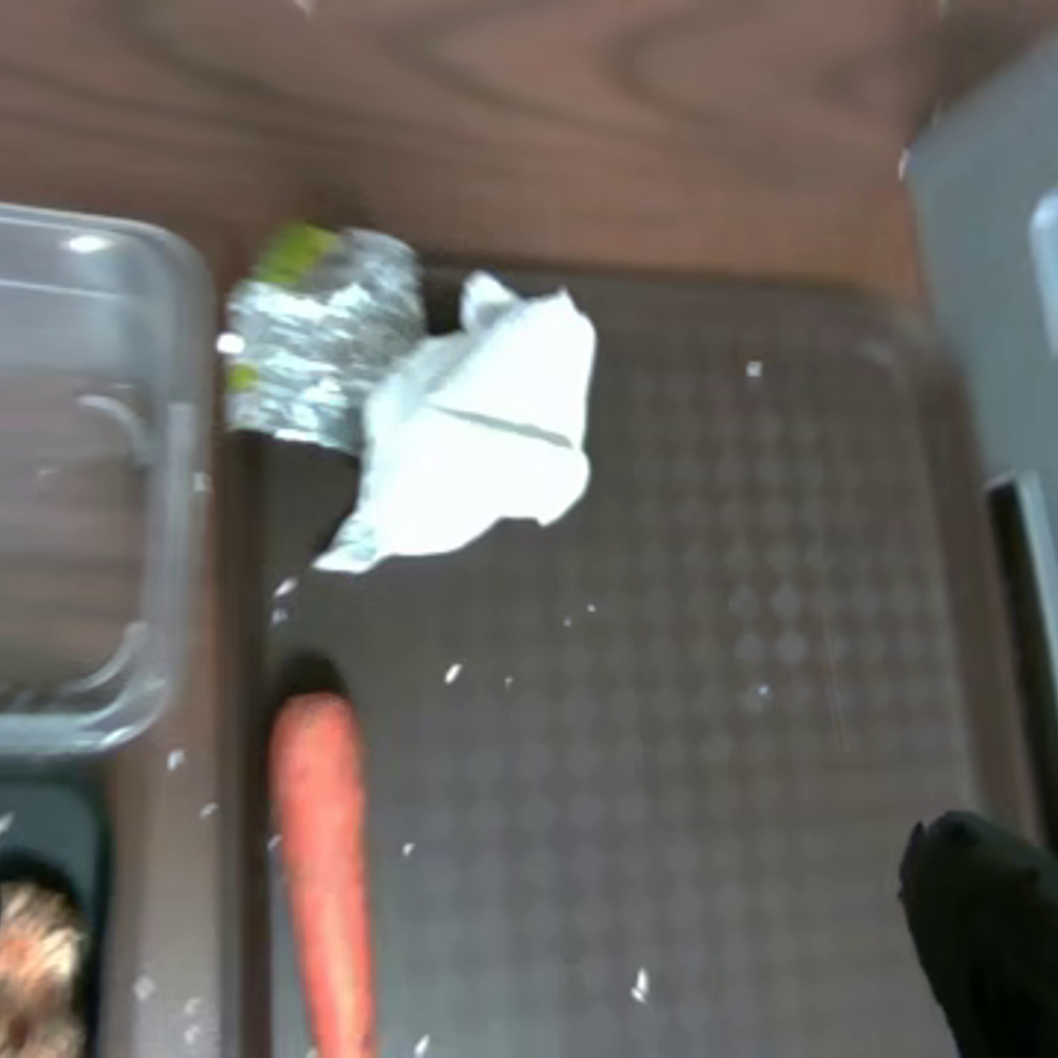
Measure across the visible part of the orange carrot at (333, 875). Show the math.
True span: about 2.3 cm
Opposite edges: (288, 878), (364, 874)
Span in the image = sqrt((364 - 288)^2 + (878 - 874)^2) = 76 px
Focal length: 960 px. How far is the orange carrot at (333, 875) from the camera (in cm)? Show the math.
Distance = focal length * true span / span in the image = 960 * 2.3 / 76 = 29.1 cm
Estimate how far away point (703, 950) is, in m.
0.334
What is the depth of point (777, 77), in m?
0.424
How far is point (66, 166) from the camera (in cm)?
34.1
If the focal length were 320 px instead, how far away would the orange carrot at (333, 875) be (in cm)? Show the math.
Distance = focal length * true span / span in the image = 320 * 2.3 / 76 = 9.7 cm
